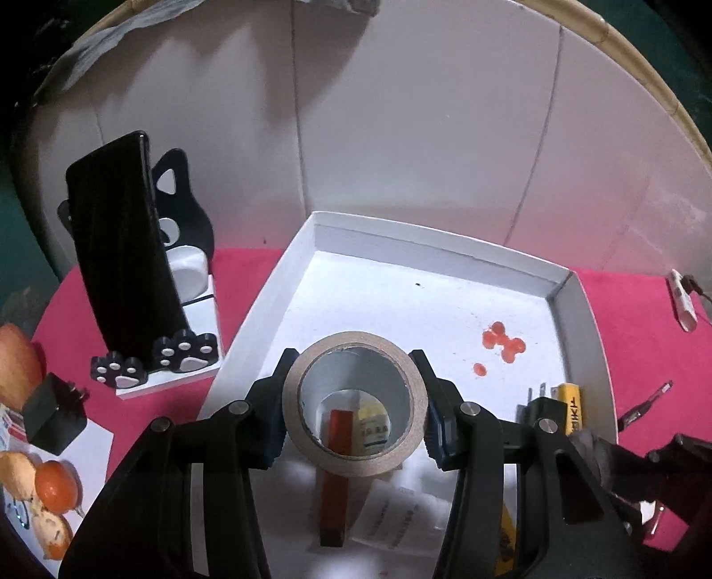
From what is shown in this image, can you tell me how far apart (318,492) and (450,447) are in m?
0.10

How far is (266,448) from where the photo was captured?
6.5 cm

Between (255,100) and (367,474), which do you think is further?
(255,100)

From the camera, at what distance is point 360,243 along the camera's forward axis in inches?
9.28

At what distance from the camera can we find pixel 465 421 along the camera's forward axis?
0.228 ft

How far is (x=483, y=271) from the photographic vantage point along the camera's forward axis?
0.23 metres

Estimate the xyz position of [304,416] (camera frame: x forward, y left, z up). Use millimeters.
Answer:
(80, 15, -40)

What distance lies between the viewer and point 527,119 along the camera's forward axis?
0.496 feet

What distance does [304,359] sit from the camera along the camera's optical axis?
9.1cm

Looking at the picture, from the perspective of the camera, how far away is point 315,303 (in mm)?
213

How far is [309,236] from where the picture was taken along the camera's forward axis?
0.23m

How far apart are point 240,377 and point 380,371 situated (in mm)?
92

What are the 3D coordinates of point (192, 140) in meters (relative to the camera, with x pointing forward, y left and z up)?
(0.168, 0.127, 0.121)

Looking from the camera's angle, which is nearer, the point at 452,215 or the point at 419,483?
the point at 419,483

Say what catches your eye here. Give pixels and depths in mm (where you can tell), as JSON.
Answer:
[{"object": "black charger", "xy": [53, 421]}, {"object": "small white bottle", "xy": [374, 430], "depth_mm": 135}, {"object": "white tray", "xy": [271, 293], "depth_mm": 178}, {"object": "brown tape roll", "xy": [307, 427], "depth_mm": 77}, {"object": "black phone", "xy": [119, 254], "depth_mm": 129}, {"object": "red bar", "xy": [334, 503], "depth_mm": 109}]

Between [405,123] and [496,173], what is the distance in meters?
0.09

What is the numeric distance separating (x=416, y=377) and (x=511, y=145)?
0.654 ft

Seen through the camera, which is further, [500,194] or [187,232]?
[500,194]
